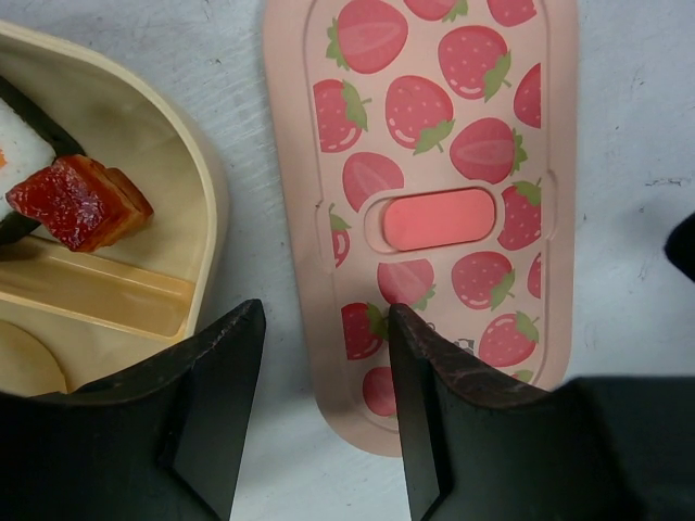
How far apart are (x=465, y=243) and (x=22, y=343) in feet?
0.49

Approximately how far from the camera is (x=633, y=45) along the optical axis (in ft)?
0.49

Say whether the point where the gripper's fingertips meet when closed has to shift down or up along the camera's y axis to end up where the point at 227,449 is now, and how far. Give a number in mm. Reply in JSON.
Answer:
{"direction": "down", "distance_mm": 30}

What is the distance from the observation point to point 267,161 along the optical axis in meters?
0.14

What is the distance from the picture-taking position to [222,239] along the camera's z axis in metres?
0.12

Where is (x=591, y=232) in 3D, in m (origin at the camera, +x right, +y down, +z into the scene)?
(0.099, -0.012, 0.166)

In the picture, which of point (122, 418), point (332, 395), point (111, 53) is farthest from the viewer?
point (332, 395)

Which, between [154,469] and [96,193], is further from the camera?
[96,193]

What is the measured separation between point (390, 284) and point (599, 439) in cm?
11.6

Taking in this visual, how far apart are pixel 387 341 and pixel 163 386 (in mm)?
94

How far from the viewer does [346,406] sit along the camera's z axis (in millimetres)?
161

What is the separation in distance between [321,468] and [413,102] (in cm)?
14.5

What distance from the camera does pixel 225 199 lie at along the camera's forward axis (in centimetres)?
13.1

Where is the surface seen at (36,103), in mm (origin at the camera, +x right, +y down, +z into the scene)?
(-91, -48, 127)

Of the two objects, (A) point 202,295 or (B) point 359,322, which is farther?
(B) point 359,322

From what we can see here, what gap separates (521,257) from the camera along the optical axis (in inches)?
6.05

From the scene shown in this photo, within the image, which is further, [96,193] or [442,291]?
[442,291]

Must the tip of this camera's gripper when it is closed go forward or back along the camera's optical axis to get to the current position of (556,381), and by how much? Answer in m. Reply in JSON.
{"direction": "forward", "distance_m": 0.021}

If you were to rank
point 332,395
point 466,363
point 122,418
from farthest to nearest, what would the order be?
point 332,395 → point 466,363 → point 122,418

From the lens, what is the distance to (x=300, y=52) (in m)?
0.13

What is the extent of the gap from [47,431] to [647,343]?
215 mm

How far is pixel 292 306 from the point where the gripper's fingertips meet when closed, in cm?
1.4

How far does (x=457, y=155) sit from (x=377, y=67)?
3.8cm

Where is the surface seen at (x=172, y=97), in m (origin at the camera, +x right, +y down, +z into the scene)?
(-0.053, -0.053, 0.134)

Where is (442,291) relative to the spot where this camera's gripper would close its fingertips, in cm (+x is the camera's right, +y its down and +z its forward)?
(4.2, -0.7, 0.3)

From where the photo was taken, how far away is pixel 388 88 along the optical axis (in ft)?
0.44

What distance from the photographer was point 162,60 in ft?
0.43
